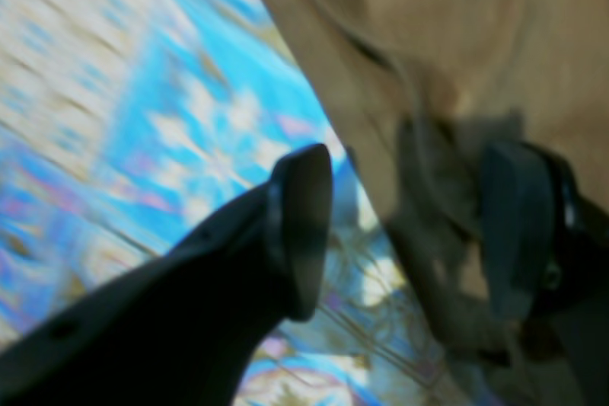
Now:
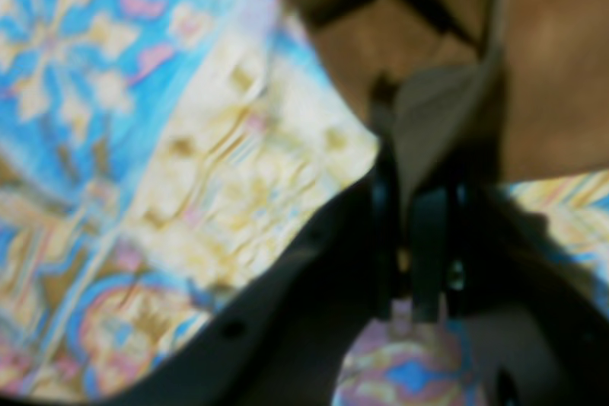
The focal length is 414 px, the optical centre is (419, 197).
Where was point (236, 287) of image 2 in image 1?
[371, 365]
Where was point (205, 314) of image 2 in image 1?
[344, 393]
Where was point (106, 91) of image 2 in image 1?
hidden
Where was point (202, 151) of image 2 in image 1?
[345, 245]
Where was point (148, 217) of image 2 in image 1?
hidden
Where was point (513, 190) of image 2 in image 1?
out of view
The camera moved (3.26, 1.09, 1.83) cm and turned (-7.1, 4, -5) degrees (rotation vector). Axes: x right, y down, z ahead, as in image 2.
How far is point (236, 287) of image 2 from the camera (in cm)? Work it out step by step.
Same point in image 1: (371, 365)
Lens distortion: small
Without the rotation = (371, 365) rotated by (7.1, -4, 5) degrees = (332, 304)
Parallax in x = 332 - 236 = 96 px
Pixels from centre = 332 - 419 = -87 px
Depth = (focal length · move right - pixels from centre · move ahead) / parallax = (414 · 3.26 - (-87) · 1.83) / 96 = (1349.64 - (-159.21)) / 96 = 1508.85 / 96 = 15.7 cm
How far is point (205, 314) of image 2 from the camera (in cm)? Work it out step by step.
Same point in image 1: (344, 393)
Lens distortion: small
Without the rotation = (344, 393) rotated by (7.1, -4, 5) degrees = (304, 328)
Parallax in x = 304 - 205 = 99 px
Pixels from centre = 304 - 419 = -115 px
Depth = (focal length · move right - pixels from centre · move ahead) / parallax = (414 · 3.26 - (-115) · 1.83) / 99 = (1349.64 - (-210.45)) / 99 = 1560.09 / 99 = 15.8 cm
